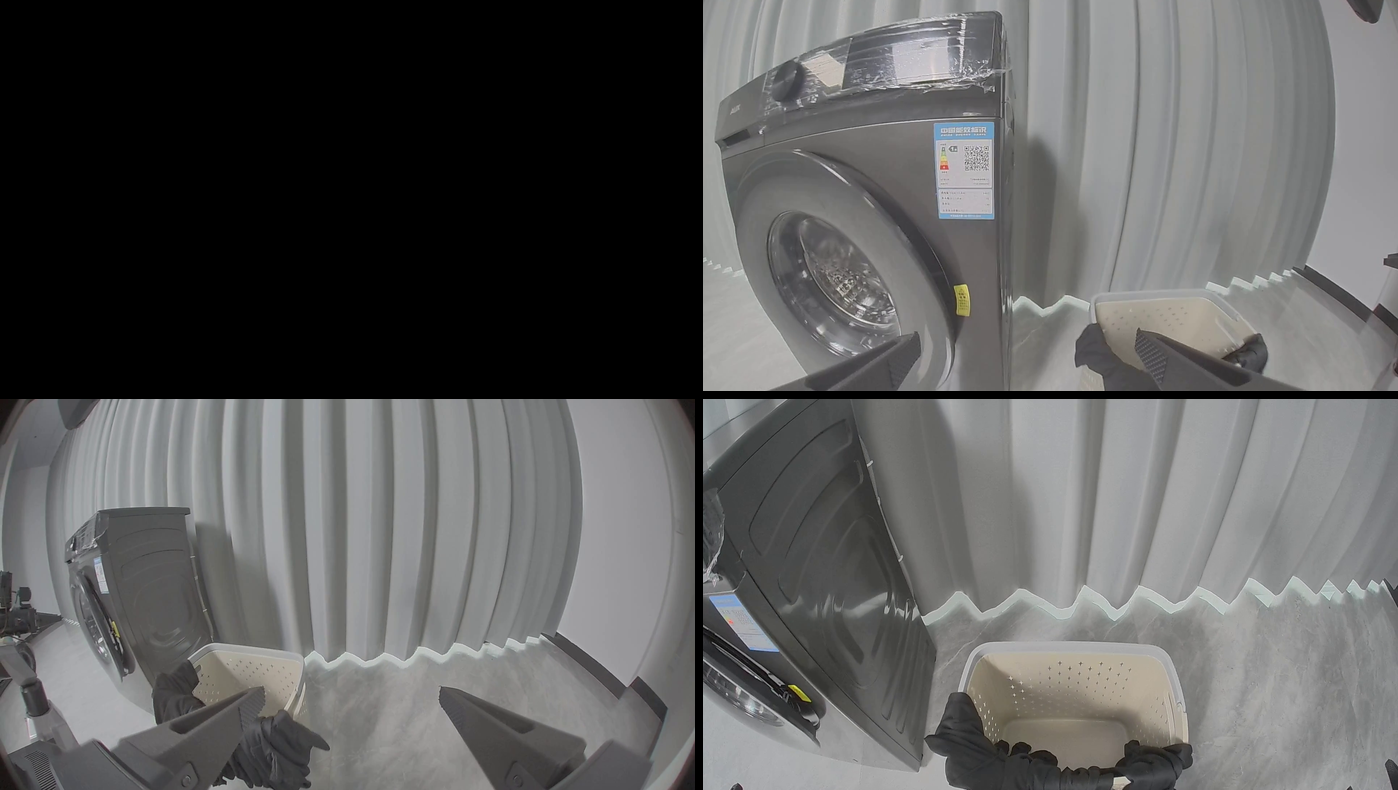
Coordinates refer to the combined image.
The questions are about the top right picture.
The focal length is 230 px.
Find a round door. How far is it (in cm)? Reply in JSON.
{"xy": [834, 283], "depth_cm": 40.7}
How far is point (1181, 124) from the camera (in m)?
0.78
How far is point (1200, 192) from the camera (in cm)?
81.2
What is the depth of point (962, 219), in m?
0.27
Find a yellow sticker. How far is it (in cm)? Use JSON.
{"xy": [962, 301], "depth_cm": 30.7}
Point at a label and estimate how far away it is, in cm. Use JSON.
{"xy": [964, 171], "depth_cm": 24.9}
